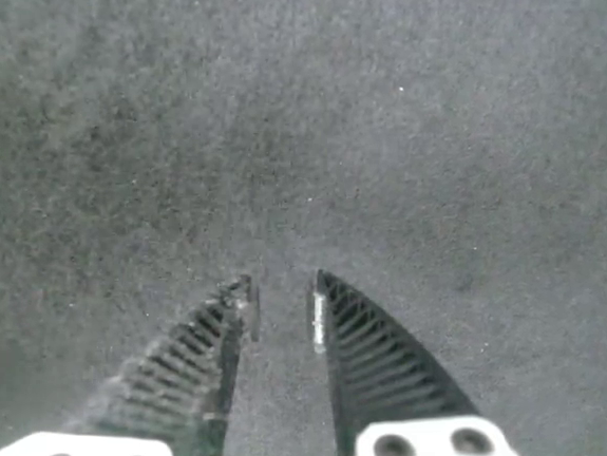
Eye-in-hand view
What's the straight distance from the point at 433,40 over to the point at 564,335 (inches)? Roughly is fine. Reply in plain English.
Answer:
The actual distance between the point at 433,40 and the point at 564,335 is close to 4 inches.
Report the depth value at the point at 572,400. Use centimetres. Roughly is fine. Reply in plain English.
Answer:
Looking through the camera, the point at 572,400 is about 18 centimetres away.
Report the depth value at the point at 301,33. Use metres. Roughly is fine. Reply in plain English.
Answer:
From the lens, the point at 301,33 is about 0.13 metres away.
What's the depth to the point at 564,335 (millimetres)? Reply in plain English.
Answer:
In this image, the depth of the point at 564,335 is roughly 172 millimetres.
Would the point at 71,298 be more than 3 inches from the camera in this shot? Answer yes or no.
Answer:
yes
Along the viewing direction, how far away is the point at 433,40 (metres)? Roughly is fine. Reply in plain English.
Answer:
The estimated depth of the point at 433,40 from the camera is 0.13 metres.
